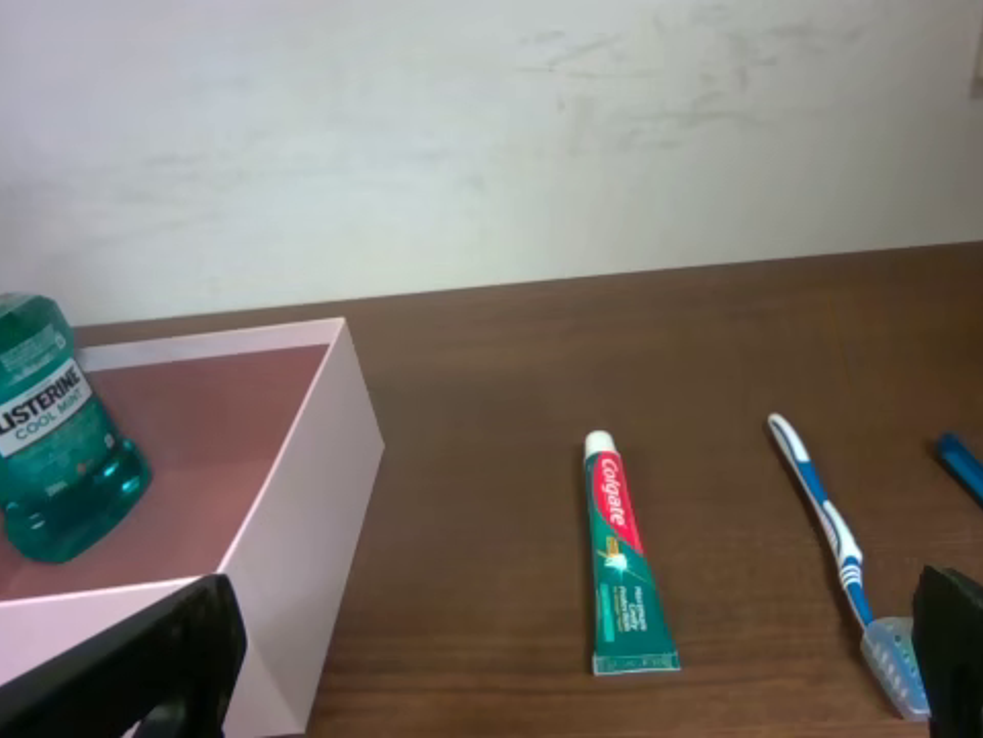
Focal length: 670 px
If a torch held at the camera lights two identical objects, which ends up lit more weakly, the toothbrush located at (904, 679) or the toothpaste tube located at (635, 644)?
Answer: the toothpaste tube
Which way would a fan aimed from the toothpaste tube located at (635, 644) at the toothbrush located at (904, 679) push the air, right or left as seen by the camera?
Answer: right
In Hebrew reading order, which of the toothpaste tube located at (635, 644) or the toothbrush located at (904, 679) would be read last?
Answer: the toothpaste tube
